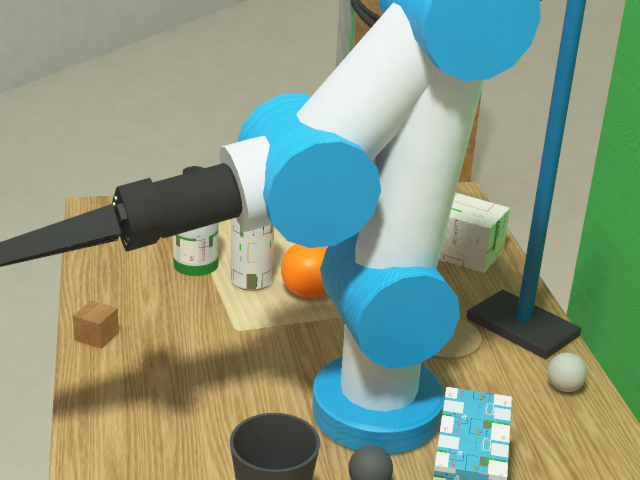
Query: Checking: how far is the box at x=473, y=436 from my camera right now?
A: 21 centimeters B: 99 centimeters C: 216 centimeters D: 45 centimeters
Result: B
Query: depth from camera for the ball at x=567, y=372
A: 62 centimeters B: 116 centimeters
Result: B
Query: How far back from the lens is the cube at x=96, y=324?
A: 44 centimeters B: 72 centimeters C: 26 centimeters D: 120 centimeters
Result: D
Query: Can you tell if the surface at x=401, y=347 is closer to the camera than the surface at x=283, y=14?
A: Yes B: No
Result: A
